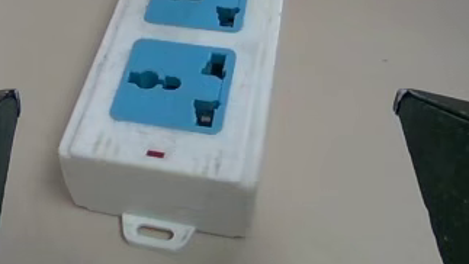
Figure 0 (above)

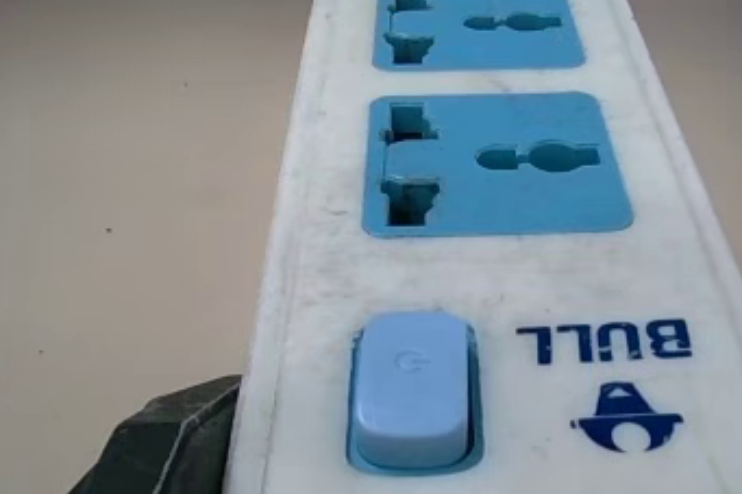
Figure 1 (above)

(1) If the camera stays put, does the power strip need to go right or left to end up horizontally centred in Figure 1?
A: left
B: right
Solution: A: left
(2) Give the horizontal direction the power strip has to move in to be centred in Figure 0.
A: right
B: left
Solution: A: right
